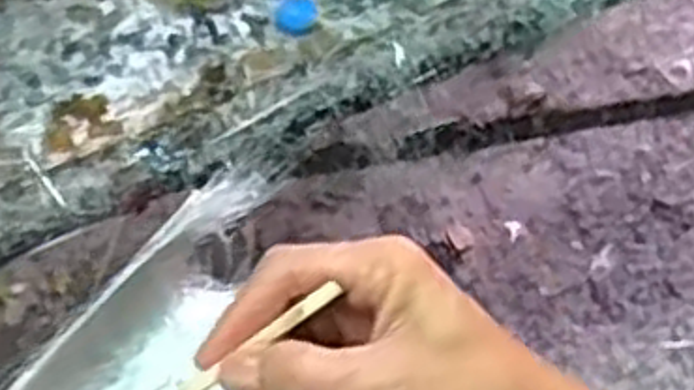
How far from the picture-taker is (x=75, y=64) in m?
0.830

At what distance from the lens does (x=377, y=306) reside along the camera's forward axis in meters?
0.414

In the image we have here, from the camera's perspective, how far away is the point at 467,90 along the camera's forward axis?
5.525 feet

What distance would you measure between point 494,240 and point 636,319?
21.1cm

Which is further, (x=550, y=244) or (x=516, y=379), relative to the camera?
(x=550, y=244)

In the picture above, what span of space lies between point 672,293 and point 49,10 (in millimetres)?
982

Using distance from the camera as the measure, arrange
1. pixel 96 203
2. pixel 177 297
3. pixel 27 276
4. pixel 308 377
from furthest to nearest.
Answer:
pixel 27 276, pixel 96 203, pixel 177 297, pixel 308 377

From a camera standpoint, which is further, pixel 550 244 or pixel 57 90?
pixel 550 244

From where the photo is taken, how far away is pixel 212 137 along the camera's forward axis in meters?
0.812

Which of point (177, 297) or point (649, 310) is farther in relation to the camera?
point (649, 310)

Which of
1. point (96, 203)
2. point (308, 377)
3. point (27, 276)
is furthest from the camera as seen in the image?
point (27, 276)

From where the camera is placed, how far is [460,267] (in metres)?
1.543

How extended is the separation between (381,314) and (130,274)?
17.4 centimetres

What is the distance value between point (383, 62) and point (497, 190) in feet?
2.567

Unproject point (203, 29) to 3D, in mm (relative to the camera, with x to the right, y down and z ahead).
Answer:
(-103, -119, 842)

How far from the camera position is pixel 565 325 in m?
1.519

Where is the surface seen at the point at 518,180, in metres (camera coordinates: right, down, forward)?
(0.231, -0.019, 1.583)

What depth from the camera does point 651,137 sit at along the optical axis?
1.612m

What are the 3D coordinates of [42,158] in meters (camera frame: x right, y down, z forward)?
(-0.205, -0.025, 0.790)

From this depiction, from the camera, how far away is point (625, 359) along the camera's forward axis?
1.510 m

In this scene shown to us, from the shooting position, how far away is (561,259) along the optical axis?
1.552 m

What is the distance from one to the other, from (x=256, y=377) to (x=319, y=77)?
1.478 ft

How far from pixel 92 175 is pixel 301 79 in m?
0.158
